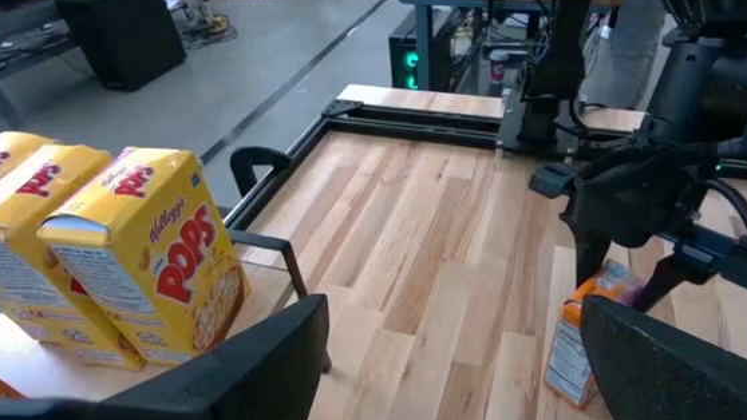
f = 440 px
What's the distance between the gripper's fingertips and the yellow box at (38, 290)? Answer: 24.2 cm
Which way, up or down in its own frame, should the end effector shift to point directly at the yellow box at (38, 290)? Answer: down
